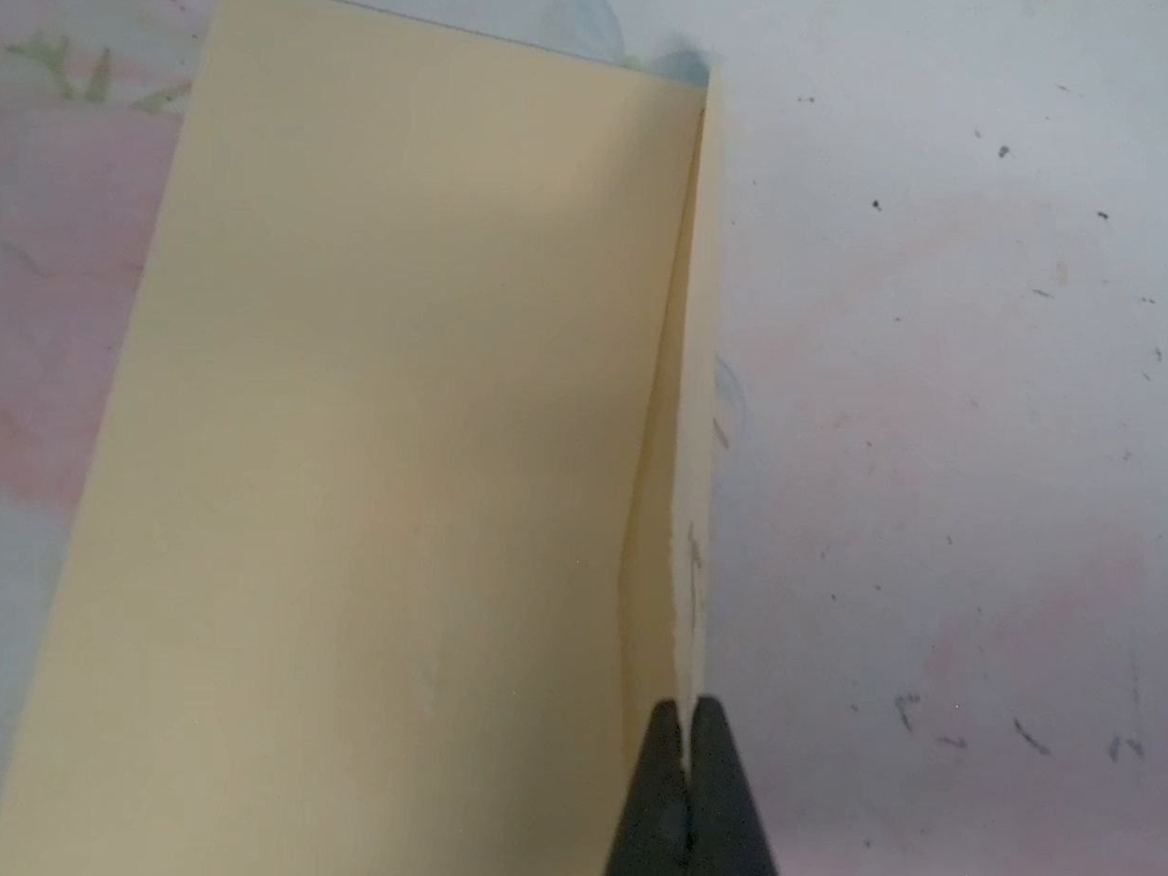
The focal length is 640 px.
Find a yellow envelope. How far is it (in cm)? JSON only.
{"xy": [397, 363], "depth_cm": 12.6}
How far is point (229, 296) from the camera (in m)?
0.122
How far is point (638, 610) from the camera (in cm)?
12.5
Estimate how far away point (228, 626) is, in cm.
10.9
